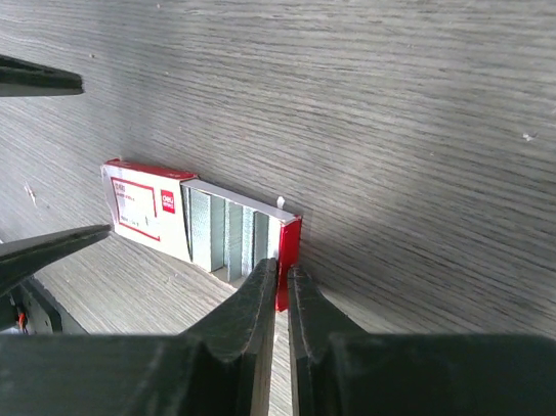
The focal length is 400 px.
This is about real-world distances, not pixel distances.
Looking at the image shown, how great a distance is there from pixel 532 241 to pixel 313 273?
0.237 ft

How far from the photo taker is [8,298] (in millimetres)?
412

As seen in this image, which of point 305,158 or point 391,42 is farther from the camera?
point 305,158

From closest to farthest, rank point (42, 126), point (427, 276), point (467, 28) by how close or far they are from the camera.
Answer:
1. point (467, 28)
2. point (427, 276)
3. point (42, 126)

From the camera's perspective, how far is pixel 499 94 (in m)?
0.09

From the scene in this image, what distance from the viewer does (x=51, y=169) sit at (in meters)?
0.29

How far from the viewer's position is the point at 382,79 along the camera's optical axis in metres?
0.11

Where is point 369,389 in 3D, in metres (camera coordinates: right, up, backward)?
(0.008, -0.015, -0.033)

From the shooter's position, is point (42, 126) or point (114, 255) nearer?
point (114, 255)

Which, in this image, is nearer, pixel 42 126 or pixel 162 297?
pixel 162 297

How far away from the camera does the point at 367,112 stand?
0.382ft

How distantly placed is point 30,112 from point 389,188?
278mm

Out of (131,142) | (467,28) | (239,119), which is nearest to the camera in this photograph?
(467,28)

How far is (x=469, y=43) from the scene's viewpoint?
9.4 centimetres

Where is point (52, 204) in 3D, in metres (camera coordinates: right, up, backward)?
(-0.172, 0.002, -0.308)

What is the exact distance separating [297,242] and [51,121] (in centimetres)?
21.1

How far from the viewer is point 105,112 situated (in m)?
0.22

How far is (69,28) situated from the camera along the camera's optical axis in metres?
0.22

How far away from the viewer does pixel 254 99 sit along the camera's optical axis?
0.14m

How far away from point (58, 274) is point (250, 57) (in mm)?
291

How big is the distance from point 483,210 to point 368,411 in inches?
3.29

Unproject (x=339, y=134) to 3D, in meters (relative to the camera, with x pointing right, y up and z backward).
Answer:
(0.019, 0.023, -0.124)

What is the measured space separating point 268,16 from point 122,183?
0.376 feet
